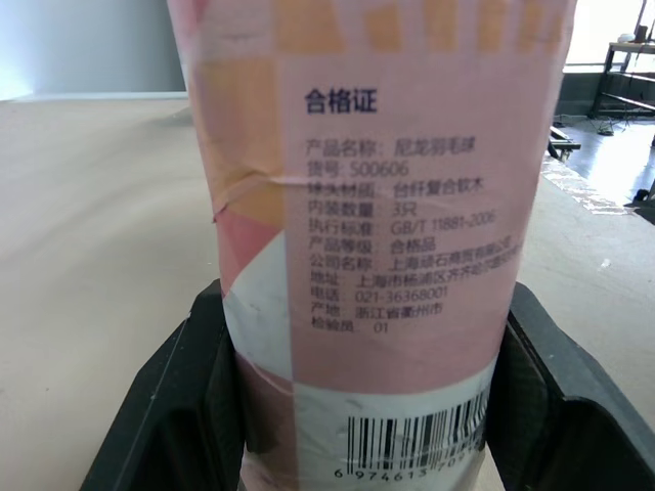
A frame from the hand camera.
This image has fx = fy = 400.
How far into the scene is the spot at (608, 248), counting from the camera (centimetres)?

approximately 18.3 cm

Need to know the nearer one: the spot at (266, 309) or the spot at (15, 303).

the spot at (266, 309)

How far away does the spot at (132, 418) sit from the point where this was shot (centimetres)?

approximately 5.6 cm

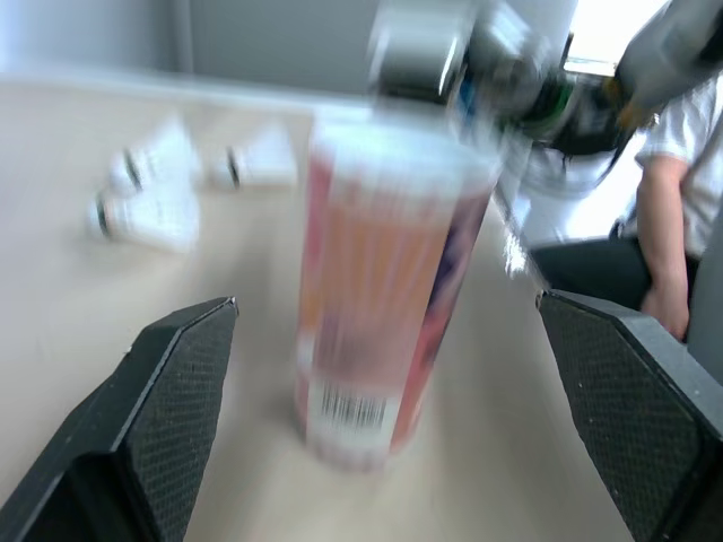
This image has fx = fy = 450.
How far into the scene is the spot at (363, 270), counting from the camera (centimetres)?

approximately 14.3 cm

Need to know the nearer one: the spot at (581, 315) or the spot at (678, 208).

the spot at (581, 315)

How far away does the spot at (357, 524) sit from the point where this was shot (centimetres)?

approximately 18.1 cm

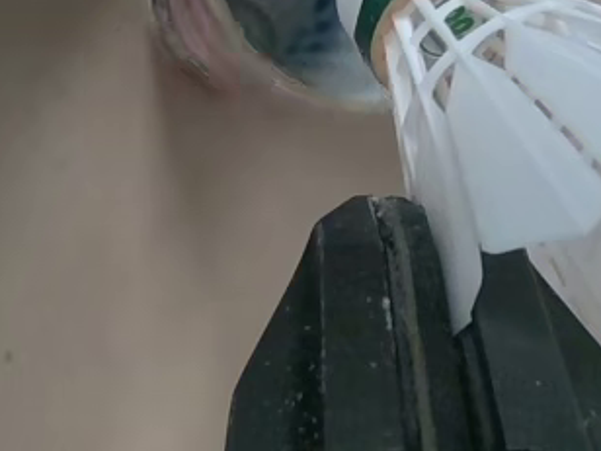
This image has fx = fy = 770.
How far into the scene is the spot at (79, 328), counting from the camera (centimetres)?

approximately 21.3 cm

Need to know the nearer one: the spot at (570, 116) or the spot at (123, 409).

the spot at (570, 116)

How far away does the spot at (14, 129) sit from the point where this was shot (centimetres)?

approximately 22.8 cm

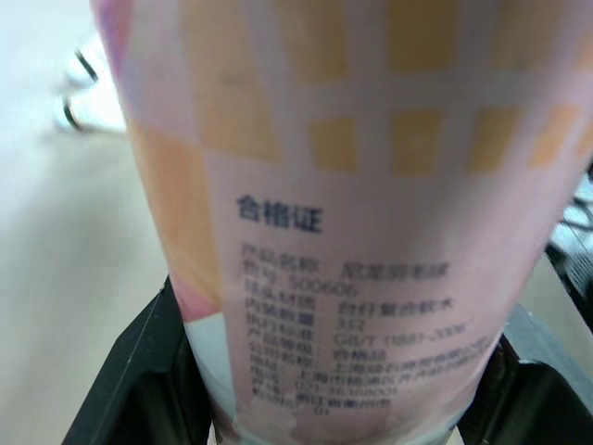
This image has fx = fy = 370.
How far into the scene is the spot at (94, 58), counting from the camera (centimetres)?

approximately 34.0 cm

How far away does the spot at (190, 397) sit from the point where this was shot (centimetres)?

approximately 6.3 cm

